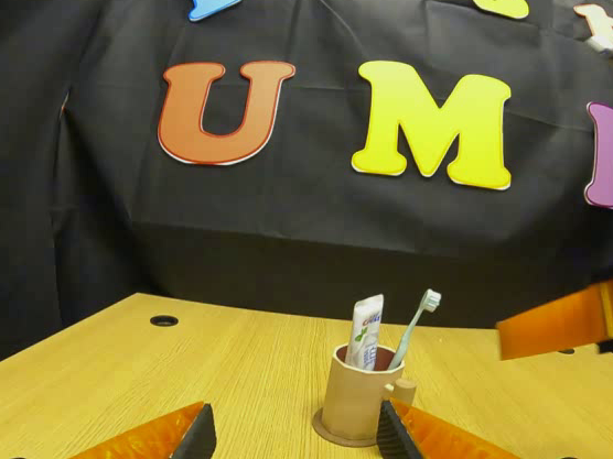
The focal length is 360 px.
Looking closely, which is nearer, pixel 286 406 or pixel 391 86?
pixel 286 406

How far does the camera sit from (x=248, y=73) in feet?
2.333

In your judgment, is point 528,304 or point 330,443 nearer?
point 330,443

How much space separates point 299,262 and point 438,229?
292 millimetres

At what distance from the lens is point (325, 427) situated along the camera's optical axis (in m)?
0.307

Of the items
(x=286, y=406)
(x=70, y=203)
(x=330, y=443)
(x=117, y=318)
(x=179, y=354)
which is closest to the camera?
(x=330, y=443)

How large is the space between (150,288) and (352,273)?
447 mm

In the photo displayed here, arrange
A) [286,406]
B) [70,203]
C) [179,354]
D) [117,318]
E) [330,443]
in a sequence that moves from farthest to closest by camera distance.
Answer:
[70,203] > [117,318] > [179,354] > [286,406] > [330,443]

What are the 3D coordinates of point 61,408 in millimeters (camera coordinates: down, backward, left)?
(200, -250, 254)

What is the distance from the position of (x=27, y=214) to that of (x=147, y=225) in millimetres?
270

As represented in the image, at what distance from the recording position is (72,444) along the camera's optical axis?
205mm

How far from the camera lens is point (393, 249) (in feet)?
2.242

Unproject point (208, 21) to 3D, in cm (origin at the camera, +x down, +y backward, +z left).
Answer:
(-60.6, -72.1, 23.9)

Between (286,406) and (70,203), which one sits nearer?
(286,406)

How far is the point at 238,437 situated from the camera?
0.913 ft

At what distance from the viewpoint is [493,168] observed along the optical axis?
673 mm

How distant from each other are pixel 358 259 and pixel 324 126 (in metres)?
0.319

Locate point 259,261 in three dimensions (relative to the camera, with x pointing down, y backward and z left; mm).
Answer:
(72, -700, 94)

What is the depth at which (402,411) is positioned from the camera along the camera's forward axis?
0.127 metres

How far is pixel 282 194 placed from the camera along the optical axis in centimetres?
69.7

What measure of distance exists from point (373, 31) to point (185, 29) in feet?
1.491

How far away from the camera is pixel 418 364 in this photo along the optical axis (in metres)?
0.494

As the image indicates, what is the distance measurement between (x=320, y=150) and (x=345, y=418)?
0.566 m
